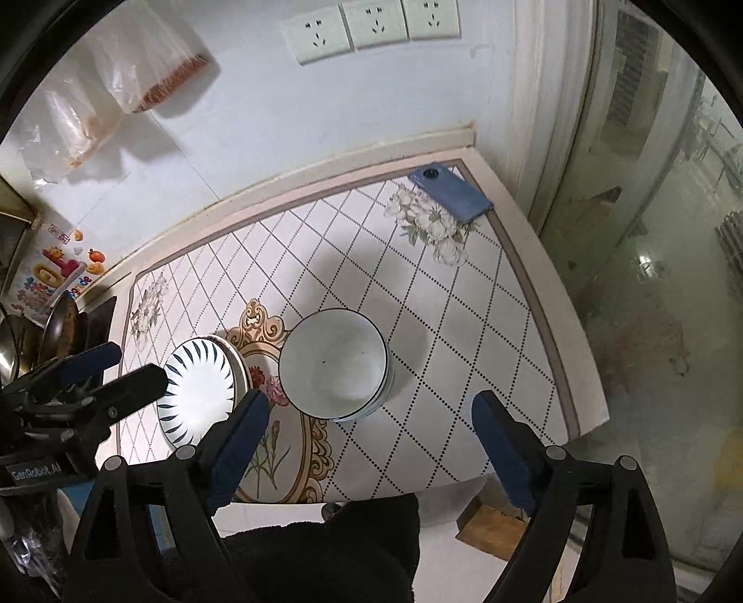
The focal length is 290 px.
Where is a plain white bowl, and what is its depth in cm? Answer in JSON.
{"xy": [336, 373], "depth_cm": 36.1}
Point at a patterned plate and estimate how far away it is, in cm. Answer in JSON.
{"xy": [199, 396], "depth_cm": 38.0}
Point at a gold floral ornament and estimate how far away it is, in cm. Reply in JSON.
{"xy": [292, 459], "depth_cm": 33.0}
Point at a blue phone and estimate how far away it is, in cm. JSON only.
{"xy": [458, 195], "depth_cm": 43.5}
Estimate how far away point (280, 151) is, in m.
0.47
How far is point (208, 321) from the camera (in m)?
0.45
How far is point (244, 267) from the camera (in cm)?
47.8
